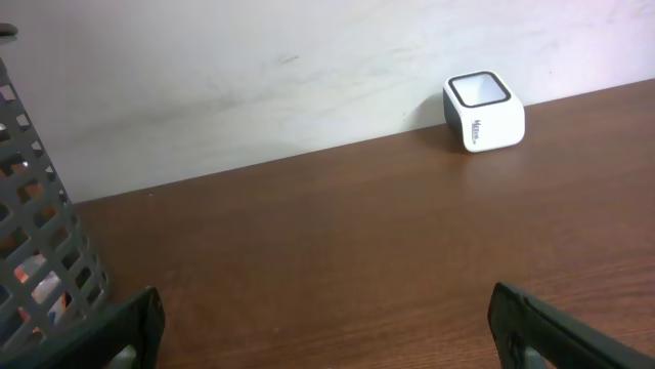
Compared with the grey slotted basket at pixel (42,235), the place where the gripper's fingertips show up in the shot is lower.
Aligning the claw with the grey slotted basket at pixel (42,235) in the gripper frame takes 21.9 cm left and 7.2 cm down.
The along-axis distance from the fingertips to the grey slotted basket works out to 13.7 cm.
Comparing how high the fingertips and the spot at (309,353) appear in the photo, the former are higher.
